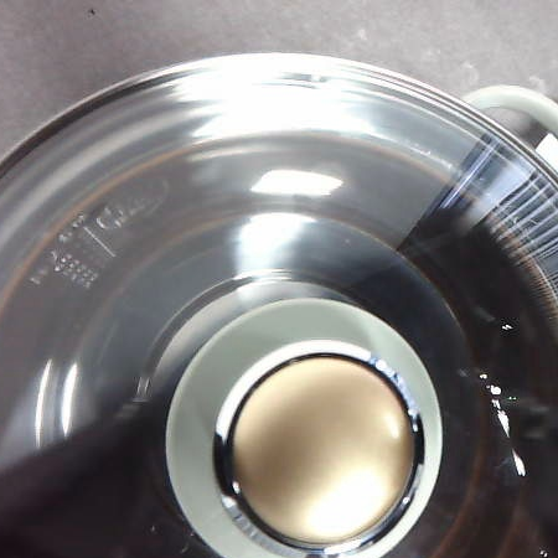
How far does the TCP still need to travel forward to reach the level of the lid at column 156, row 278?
~51 millimeters.

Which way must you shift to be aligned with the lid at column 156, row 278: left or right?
Left.

